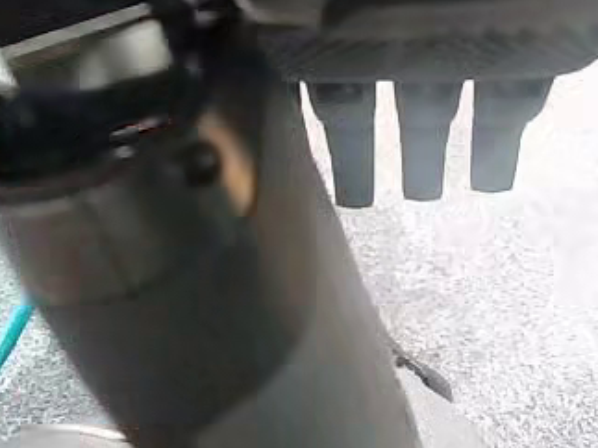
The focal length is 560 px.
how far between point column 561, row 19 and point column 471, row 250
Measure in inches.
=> 27.2
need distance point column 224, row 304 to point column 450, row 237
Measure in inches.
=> 27.9
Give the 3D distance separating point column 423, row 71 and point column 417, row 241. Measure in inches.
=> 27.1
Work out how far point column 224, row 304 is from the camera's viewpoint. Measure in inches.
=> 2.3
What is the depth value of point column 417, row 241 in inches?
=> 29.2
